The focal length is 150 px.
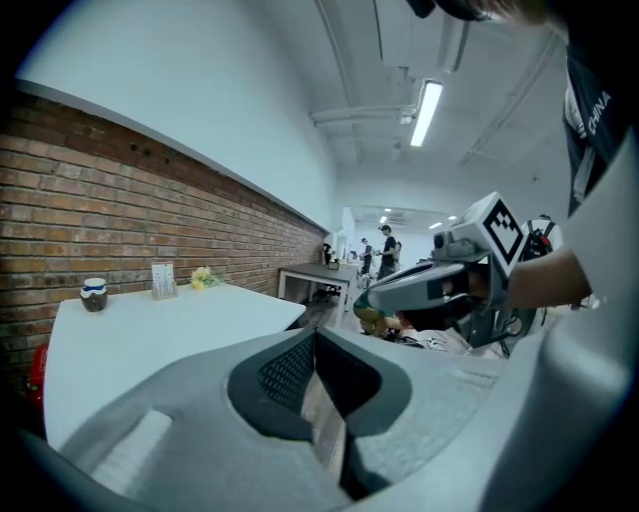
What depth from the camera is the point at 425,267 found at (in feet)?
0.541

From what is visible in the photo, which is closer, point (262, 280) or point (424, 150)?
point (262, 280)

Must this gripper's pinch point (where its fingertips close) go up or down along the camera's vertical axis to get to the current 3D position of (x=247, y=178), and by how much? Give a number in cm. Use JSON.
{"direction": "up", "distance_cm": 56.8}

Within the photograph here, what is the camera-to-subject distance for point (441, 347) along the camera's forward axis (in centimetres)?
137.0

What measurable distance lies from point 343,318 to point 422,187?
3.080 metres

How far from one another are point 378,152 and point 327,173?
1.385m

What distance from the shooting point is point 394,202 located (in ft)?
9.570

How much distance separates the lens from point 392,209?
9.925 ft

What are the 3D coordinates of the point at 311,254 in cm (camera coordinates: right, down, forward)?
(-11.4, 1.3, 266.5)

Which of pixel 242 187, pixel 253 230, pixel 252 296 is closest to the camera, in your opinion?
pixel 252 296

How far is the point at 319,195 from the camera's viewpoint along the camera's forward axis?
2.376 m

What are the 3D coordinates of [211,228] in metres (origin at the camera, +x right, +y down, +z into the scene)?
(-0.687, -0.163, 0.852)

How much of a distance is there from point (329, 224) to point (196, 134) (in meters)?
2.798

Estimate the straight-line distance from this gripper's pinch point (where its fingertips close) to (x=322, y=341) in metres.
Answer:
0.019

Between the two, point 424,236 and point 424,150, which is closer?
point 424,150

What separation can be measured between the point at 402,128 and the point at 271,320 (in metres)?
3.029

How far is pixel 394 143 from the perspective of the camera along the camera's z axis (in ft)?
6.616

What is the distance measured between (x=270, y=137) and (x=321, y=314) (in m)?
2.387

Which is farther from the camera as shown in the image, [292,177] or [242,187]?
[292,177]

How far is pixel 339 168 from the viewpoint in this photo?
327.3 cm

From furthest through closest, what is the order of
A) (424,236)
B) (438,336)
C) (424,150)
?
(424,236)
(424,150)
(438,336)

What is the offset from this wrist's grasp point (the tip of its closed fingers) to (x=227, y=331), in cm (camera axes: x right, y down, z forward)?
(-27.3, 17.5, 26.7)

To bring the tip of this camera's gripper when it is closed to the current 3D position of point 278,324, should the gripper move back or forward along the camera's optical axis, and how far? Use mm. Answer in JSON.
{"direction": "forward", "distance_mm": 371}

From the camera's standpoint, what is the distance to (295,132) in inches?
53.81

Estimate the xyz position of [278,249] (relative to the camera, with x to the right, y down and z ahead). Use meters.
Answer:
(-0.440, -0.048, 1.655)

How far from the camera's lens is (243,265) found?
3.839 ft

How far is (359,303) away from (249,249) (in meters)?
1.271
